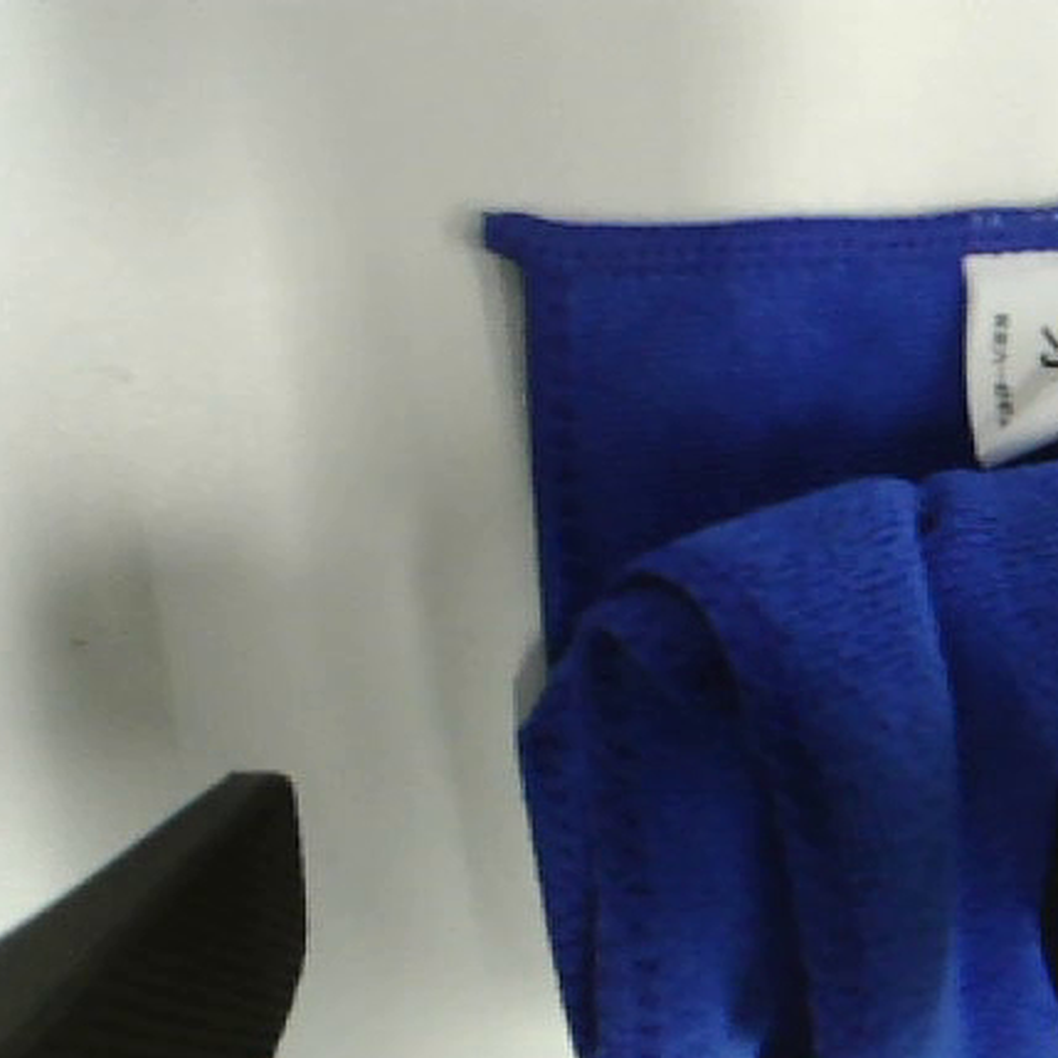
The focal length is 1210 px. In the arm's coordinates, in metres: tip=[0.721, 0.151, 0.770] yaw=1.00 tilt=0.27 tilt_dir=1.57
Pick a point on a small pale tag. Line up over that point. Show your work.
Small pale tag: pixel (1051, 358)
Spot straight below the gripper: (675, 857)
Error right in the image ≈ 0.061 m
Error up in the image ≈ 0.046 m
Image right, in the arm's axes = (cos(yaw), sin(yaw)) = (cos(1.00), sin(1.00)) = (0.540, 0.841)
Image up, in the arm's axes = (-sin(yaw), cos(yaw)) = (-0.841, 0.540)
Move = error right · image right + error up · image up = 0.061 · (0.540, 0.841) + 0.046 · (-0.841, 0.540) = (-0.006, 0.076) m
Target = tip + move = (0.721, 0.151) + (-0.006, 0.076) = (0.715, 0.227) m
Distance to move = √((-0.006)² + 0.076²) = 0.076 m
Lined up to begin with (within 0.02 m)? 0.076 ≥ 0.02, so no
